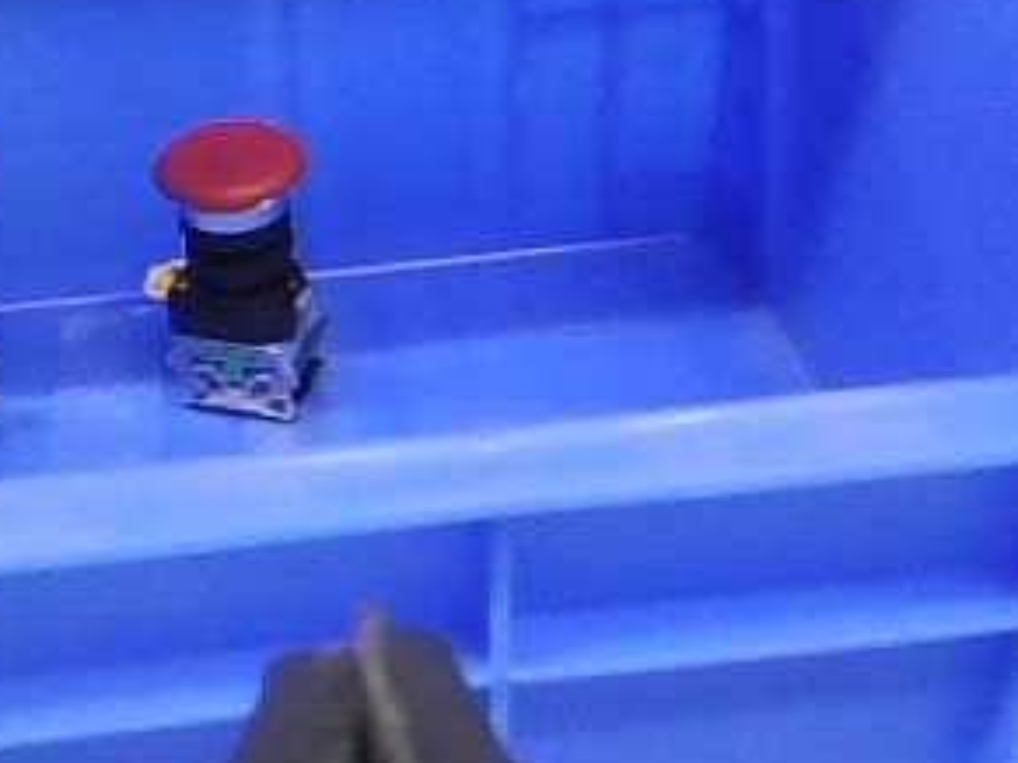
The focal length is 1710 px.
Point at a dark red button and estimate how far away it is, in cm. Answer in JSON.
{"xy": [218, 166], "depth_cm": 41.3}
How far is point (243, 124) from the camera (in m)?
0.427
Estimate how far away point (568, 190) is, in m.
0.490
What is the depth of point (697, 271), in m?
0.490
